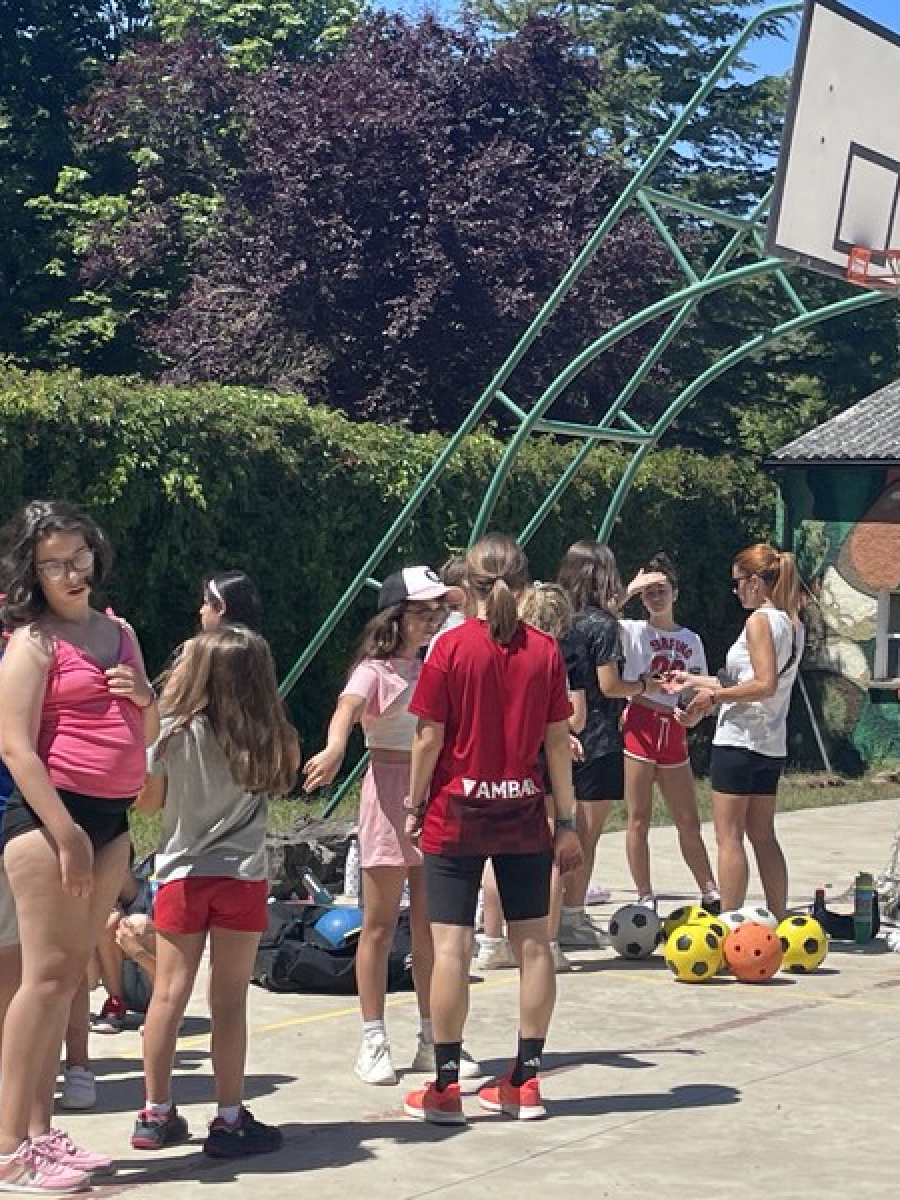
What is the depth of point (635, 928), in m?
10.266
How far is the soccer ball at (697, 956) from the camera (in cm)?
969.5
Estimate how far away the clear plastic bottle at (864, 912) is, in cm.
1096.1
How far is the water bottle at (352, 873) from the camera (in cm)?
1057.4
